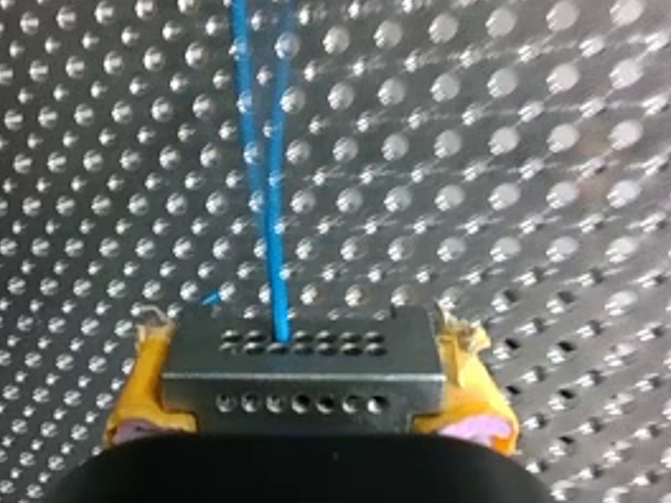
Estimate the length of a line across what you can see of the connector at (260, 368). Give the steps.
Real size ≈ 4.2 cm
Endpoints: (161, 368), (440, 368)
Size in the image = 440 − 161 = 279 px
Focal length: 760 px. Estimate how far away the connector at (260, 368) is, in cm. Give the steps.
Depth = focal length × real size ÷ size in the image = 760 × 4.2 ÷ 279 = 11.4 cm
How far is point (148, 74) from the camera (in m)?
0.320
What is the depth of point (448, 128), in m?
0.281
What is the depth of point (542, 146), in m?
0.271
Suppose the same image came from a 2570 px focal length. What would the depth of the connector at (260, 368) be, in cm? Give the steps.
Depth = focal length × real size ÷ size in the image = 2570 × 4.2 ÷ 279 = 38.7 cm
